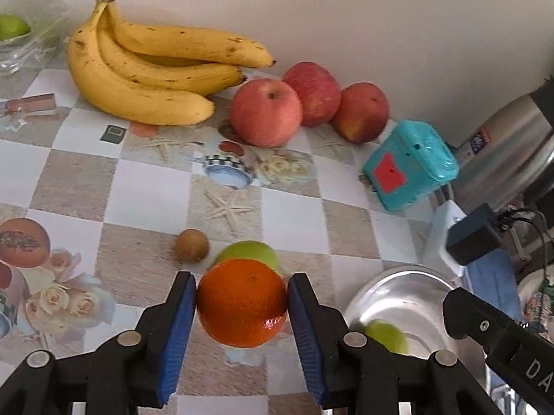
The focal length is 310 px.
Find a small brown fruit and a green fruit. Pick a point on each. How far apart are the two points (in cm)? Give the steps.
Small brown fruit: at (192, 247), depth ≈ 21.6 cm
Green fruit: at (383, 331), depth ≈ 22.0 cm
Offset in the image plane ≈ 17.0 cm
Depth offset = 22.0 − 21.6 = 0.4 cm
Total distance = √(offset in the image plane² + depth offset²) = √(17.0² + 0.4²) = 17.0 cm
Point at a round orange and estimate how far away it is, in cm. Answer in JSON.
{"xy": [242, 300], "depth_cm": 11.3}
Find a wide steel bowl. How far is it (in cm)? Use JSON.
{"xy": [405, 297], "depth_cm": 26.8}
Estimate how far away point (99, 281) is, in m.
0.202
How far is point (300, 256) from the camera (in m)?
0.265
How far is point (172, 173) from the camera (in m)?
0.268
